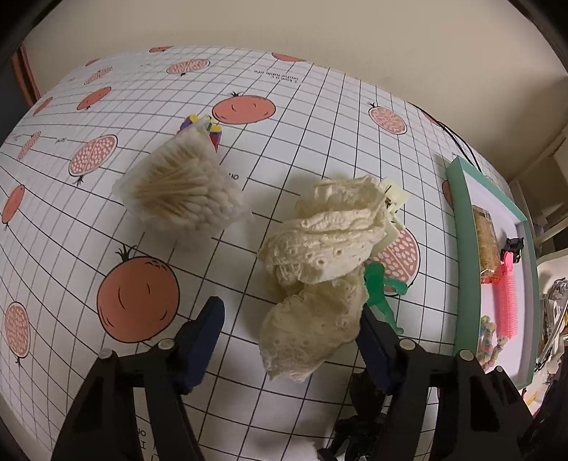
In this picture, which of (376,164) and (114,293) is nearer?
(114,293)

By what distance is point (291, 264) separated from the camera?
99 millimetres

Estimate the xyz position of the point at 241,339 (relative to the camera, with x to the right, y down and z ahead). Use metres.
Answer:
(-0.027, 0.068, 0.126)

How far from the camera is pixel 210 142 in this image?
134 mm

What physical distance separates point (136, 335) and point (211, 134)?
16.2cm

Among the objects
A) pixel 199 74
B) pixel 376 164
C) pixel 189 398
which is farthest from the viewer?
pixel 199 74

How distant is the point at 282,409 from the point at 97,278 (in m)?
0.164

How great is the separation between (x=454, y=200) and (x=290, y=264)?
0.244 meters

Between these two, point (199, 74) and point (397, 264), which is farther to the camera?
point (199, 74)

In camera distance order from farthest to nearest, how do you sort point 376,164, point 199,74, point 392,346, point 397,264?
point 199,74, point 376,164, point 397,264, point 392,346

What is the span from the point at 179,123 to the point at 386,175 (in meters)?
0.225

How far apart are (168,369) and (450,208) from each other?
0.298 metres

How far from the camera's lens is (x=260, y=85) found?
0.250 meters

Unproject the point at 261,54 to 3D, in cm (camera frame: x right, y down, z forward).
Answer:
(-4.0, -31.6, 30.3)

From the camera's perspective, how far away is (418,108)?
1.040 ft

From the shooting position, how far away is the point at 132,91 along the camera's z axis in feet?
0.735

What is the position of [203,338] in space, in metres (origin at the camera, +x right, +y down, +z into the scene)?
(-0.033, 0.044, 0.079)

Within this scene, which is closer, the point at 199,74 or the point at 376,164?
the point at 376,164

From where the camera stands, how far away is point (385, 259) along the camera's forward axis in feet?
0.550

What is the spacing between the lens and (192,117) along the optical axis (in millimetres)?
155

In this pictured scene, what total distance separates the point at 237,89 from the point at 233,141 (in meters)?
0.108

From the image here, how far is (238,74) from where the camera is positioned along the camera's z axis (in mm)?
260

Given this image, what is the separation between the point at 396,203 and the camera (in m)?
0.139
